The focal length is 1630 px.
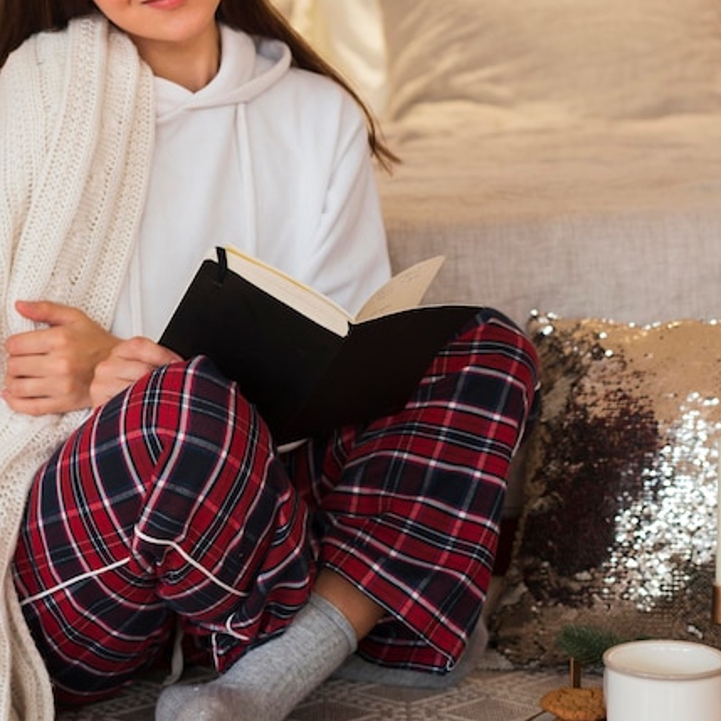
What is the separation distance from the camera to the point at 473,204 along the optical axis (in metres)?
1.93

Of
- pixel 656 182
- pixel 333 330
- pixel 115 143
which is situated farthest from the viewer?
pixel 656 182

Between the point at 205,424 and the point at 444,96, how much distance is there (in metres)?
1.58

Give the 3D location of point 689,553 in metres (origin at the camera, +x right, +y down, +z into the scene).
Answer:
(0.32, 0.19, 1.60)

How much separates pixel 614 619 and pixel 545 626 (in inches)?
2.9

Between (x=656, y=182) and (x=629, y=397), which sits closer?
(x=629, y=397)

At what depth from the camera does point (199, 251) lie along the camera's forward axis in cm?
162

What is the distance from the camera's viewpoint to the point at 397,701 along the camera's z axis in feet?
5.21

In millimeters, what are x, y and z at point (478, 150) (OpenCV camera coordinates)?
(177, -317, 2451)

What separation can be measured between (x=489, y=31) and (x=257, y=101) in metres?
1.20

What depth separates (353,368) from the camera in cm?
142

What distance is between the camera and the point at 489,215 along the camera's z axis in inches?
72.2

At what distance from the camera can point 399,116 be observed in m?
2.84

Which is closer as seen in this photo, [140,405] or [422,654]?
[140,405]

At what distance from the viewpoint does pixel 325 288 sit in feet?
5.35

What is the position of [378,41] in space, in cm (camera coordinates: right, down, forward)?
(3, -60, 303)

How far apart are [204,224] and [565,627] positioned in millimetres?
527

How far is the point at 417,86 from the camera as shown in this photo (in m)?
2.82

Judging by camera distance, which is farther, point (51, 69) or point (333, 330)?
point (51, 69)

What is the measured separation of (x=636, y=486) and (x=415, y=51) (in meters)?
1.41

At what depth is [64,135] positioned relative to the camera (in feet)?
5.06

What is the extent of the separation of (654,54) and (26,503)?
5.51 feet

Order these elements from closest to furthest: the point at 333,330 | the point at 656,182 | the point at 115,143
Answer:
1. the point at 333,330
2. the point at 115,143
3. the point at 656,182
